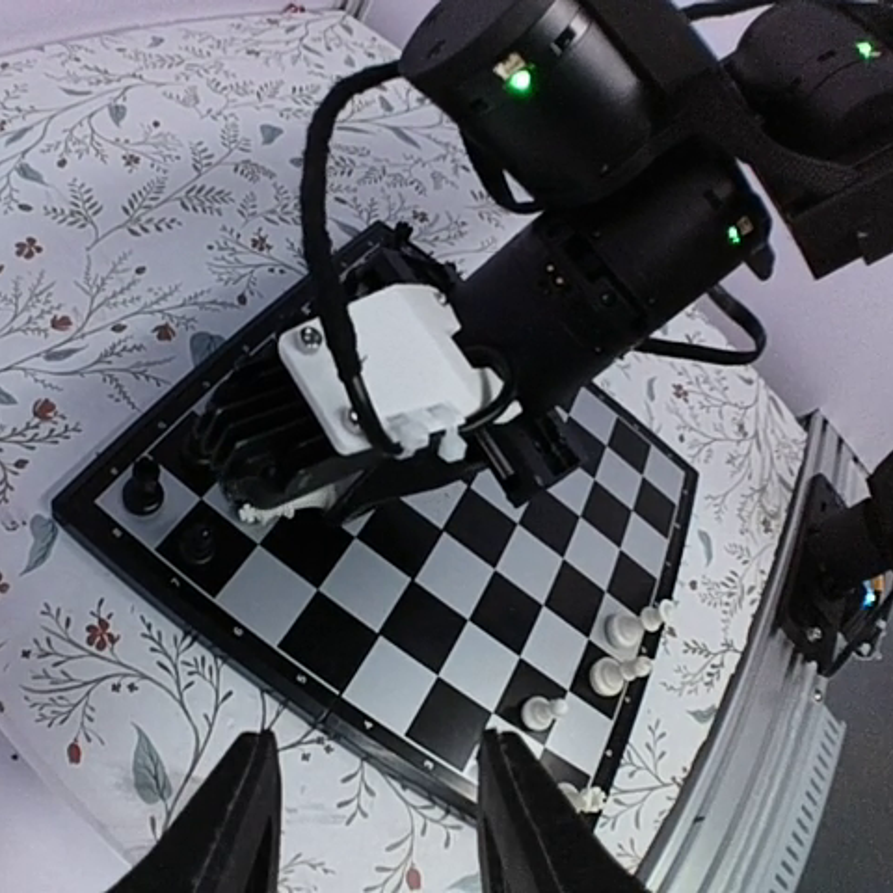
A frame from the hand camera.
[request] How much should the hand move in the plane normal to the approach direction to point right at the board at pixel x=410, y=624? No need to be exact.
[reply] right: 1 cm, down: 10 cm
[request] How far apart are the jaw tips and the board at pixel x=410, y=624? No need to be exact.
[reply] roughly 18 cm
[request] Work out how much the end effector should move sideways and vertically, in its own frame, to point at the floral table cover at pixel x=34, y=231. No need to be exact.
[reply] left: 20 cm, up: 6 cm
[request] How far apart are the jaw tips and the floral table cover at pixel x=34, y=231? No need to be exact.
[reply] roughly 35 cm
